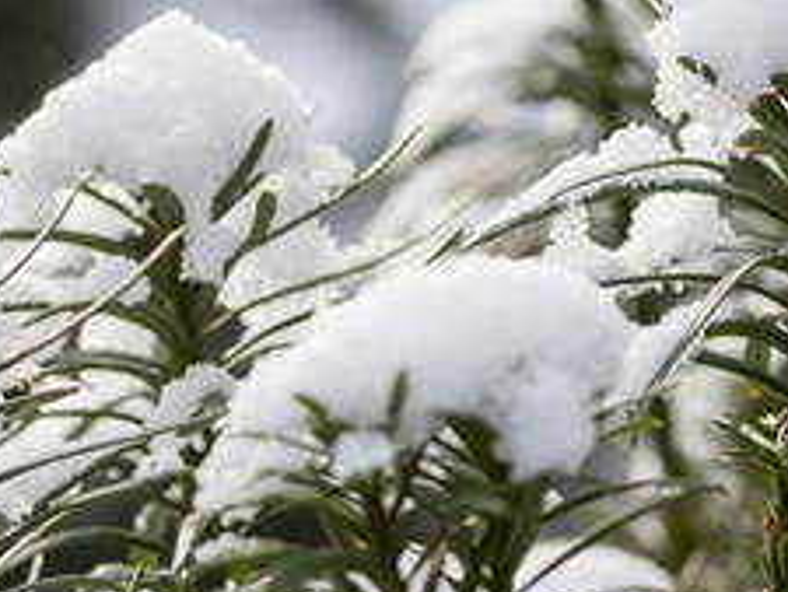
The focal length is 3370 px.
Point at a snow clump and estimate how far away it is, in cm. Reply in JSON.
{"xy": [429, 380], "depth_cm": 43.9}
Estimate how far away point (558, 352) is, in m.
0.445
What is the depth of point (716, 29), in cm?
50.1
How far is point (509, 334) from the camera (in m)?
0.445
